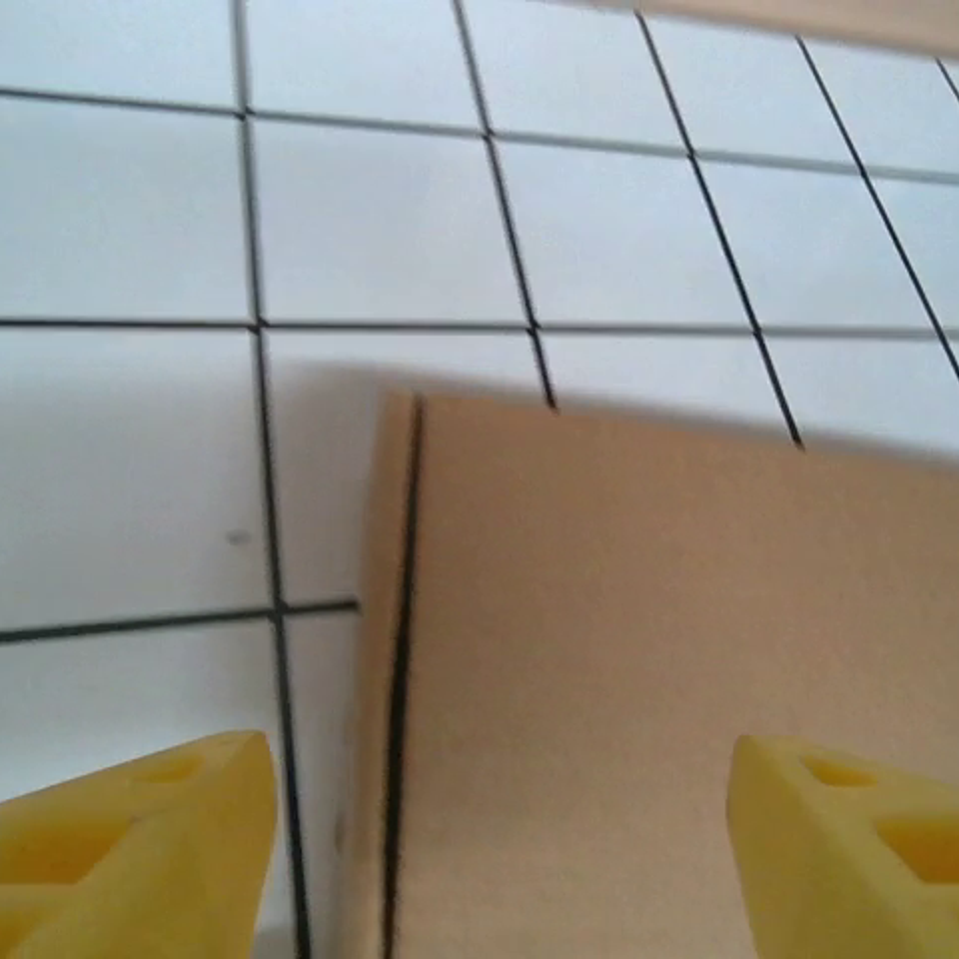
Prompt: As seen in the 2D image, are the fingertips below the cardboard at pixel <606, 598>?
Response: yes

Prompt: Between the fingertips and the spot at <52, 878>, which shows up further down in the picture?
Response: the spot at <52, 878>

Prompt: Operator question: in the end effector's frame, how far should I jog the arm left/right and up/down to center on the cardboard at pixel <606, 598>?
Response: right: 3.2 cm / down: 6.2 cm

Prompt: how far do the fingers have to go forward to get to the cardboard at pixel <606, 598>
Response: approx. 12.7 cm

